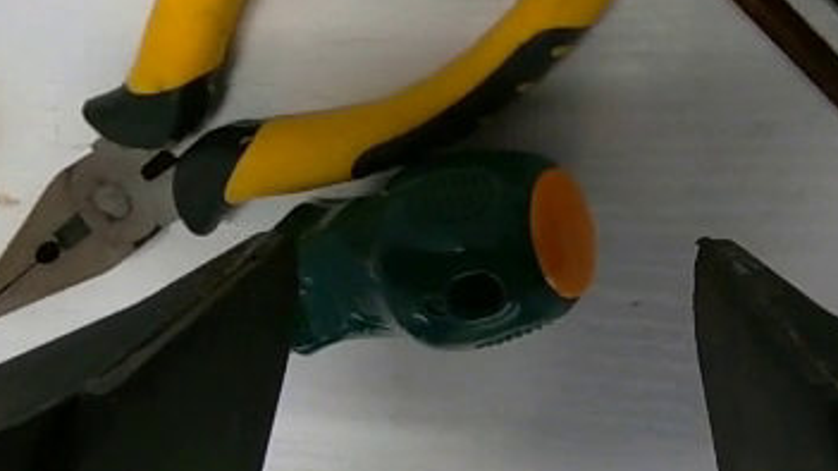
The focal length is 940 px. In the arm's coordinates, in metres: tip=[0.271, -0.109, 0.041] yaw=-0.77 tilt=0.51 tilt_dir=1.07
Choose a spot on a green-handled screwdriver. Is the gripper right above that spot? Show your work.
Green-handled screwdriver: pixel (433, 259)
Spot straight below the gripper: (490, 258)
Gap right in the picture ≈ -0.008 m
Gap up in the picture ≈ 0.001 m
Picture right, in the arm's axes = (cos(yaw), sin(yaw)) = (cos(-0.77), sin(-0.77)) = (0.718, -0.696)
Picture up, in the arm's axes = (-sin(yaw), cos(yaw)) = (0.696, 0.718)
Move = gap right · picture right + gap up · picture up = -0.008 · (0.718, -0.696) + 0.001 · (0.696, 0.718) = (-0.005, 0.006) m
Target = tip + move = (0.271, -0.109) + (-0.005, 0.006) = (0.266, -0.103) m
Length of the move = √((-0.005)² + 0.006²) = 0.008 m
Lined up (within 0.02 m)? 0.008 < 0.02, so yes
